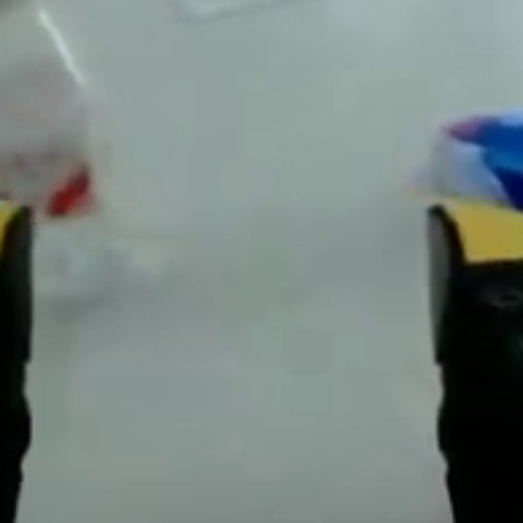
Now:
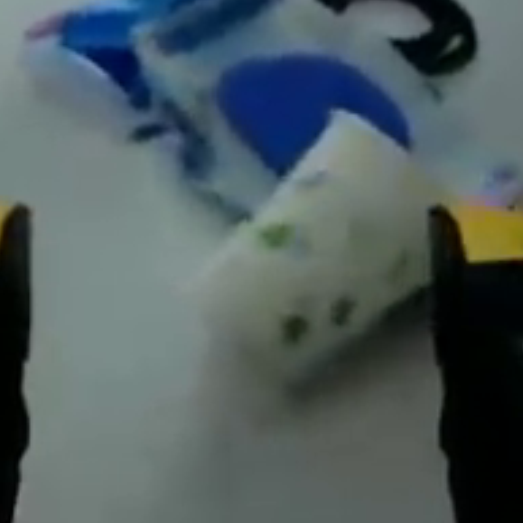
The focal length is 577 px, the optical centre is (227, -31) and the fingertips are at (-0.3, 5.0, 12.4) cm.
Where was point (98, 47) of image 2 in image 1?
[509, 169]
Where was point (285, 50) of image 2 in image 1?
out of view
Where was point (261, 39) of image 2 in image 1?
out of view
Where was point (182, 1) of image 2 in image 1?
out of view
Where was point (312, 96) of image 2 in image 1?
out of view
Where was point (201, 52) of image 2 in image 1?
out of view
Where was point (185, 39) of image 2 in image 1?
out of view
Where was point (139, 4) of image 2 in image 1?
out of view
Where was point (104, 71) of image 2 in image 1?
[505, 193]
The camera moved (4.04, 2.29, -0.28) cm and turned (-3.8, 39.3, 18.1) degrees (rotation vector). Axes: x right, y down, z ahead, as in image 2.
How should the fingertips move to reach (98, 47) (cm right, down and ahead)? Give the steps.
Same point in image 1: (509, 169)
Lens distortion: too large to triangulate
Estimated depth: about 30.6 cm
Right of the camera: about -7.0 cm
Down from the camera: about 4.2 cm
Offset = (right, down, depth) - fingertips = (-7.0, 4.2, 30.6) - (-0.3, 5.0, 12.4) = (-6.7, -0.8, 18.2) cm
Between the fingers? no
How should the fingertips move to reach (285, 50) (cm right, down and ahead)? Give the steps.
Same point in image 1: out of view, so can't triangulate
Estimated depth: about 31.9 cm
Right of the camera = (x - centre x) * depth / focal length = (285 - 227) * 31.9 / 577 = 3.2 cm
Down from the camera = (y - centre y) * depth / focal length = (50 - (-31)) * 31.9 / 577 = 4.5 cm
Offset = (right, down, depth) - fingertips = (3.2, 4.5, 31.9) - (-0.3, 5.0, 12.4) = (3.5, -0.5, 19.5) cm
Between the fingers? no
